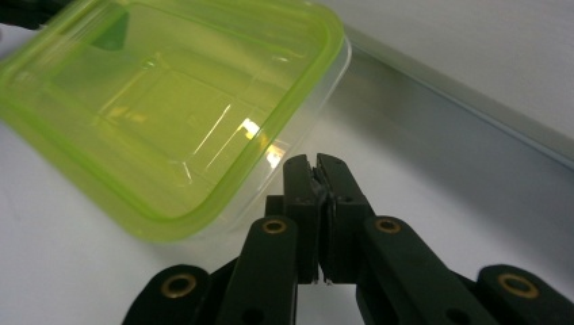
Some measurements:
(1) How far away does the point at <156, 149> sit from the point where this was shot in mm?
Solution: approximately 164mm
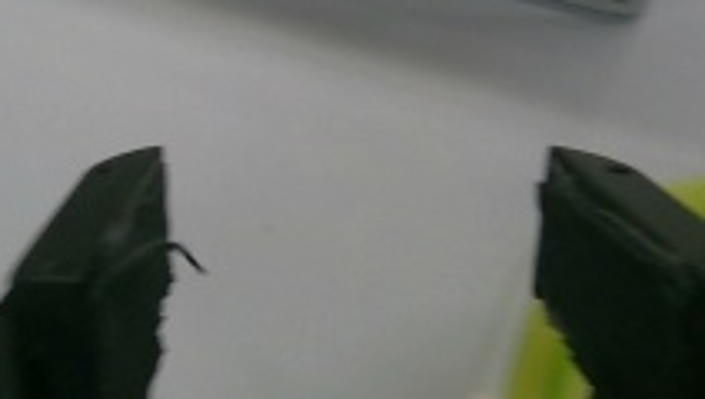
(2) How far away does the point at <18, 144> sit from the point where this was shot in mm?
Solution: approximately 223mm
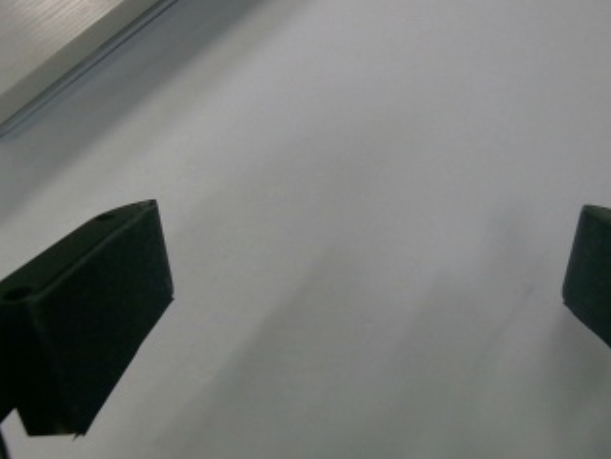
(3) How far away does the point at <362, 328> sit from the point where this was shot in mm?
Solution: approximately 124mm
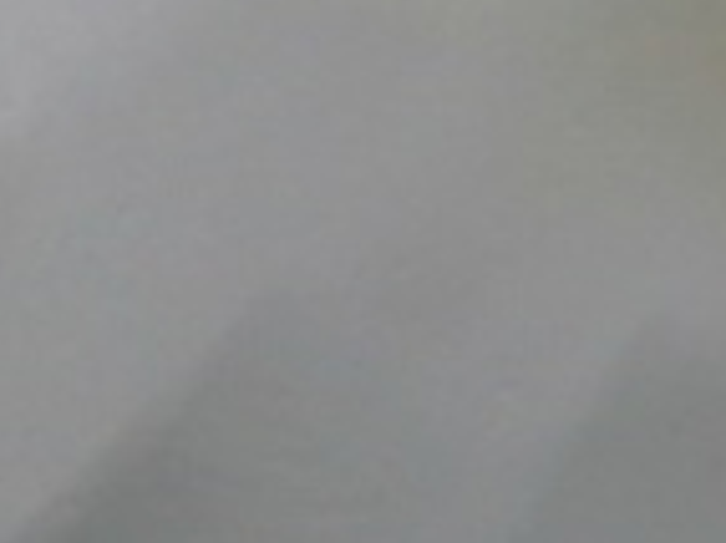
(4) How far away does the point at <545, 479> sit from the point where this was shot in mm?
Solution: approximately 119mm
